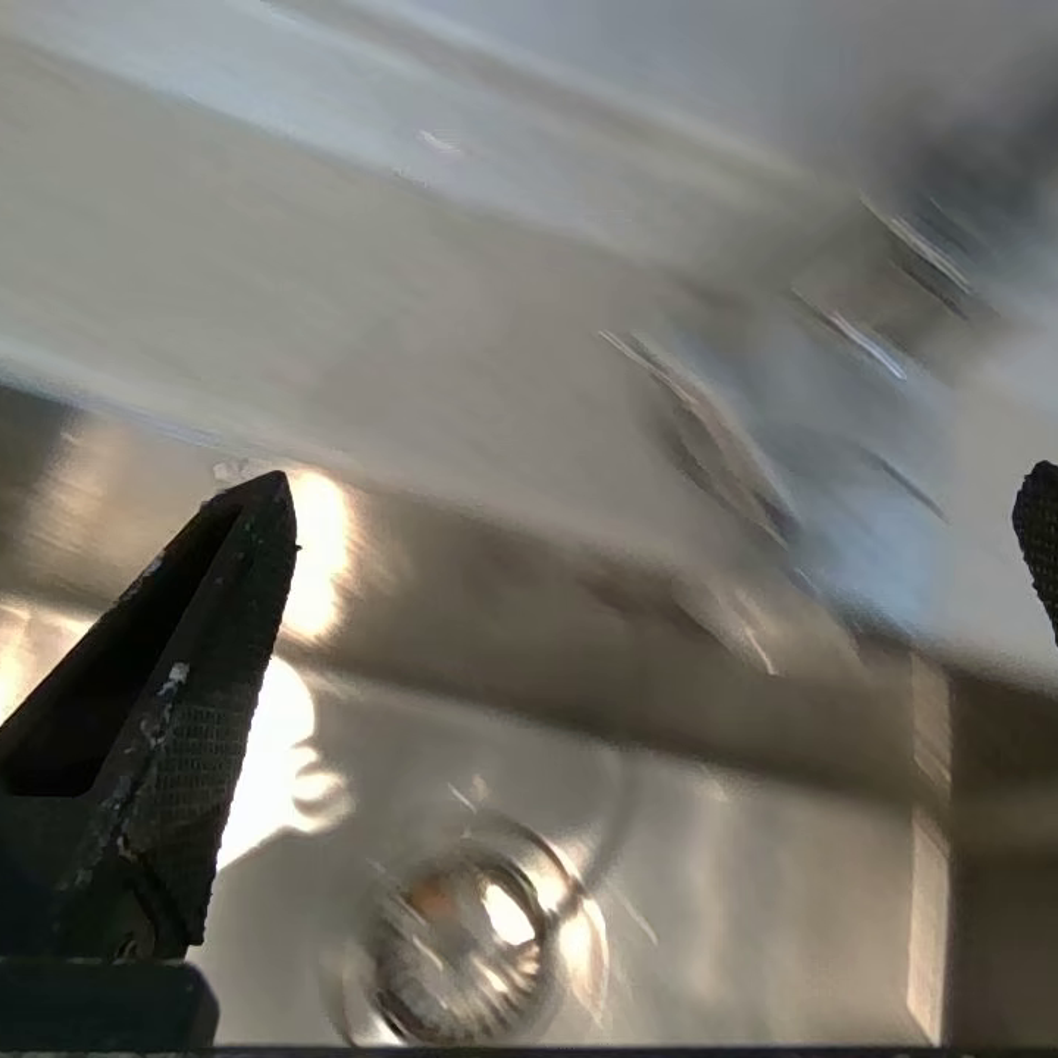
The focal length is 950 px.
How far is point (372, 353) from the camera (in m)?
0.262
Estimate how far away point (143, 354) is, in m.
0.243
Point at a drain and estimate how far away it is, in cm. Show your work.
Pixel: (456, 942)
Edges: (365, 946), (550, 946)
Span in pixels = 550 - 365 = 185 px
True span ~ 8.3 cm
Distance from the camera = focal length * true span / span in pixels = 950 * 8.3 / 185 = 42.6 cm
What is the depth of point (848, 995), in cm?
46.1
